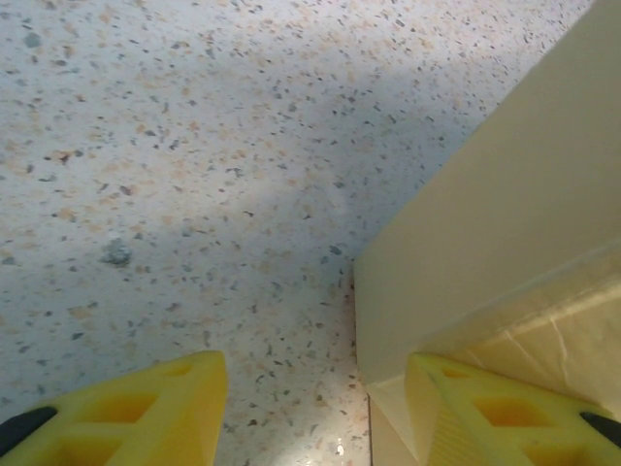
Query: Roughly how far is point (304,49) from the box at (505,214) in the actual scene? (Unit: cm)
Result: It comes to 11.9 centimetres.
Query: Taking 8.2 centimetres as the threshold, is point (432,38) beyond it from the camera? Return a boolean.
Result: true
Query: Say which is more distant from the camera: the box at (505,214) or point (217,99).
Result: That's point (217,99).
Query: Estimate the distance between the camera and point (75,53). (Unit: cm)
Result: Estimated at 12.0 centimetres.
Query: Where along the depth axis is point (34,180), counting from the camera? (Unit: cm)
Result: About 10.7 centimetres.
Query: How far does point (217,99) sit from point (299,77)? (Unit: cm)
Result: Roughly 3.7 centimetres.
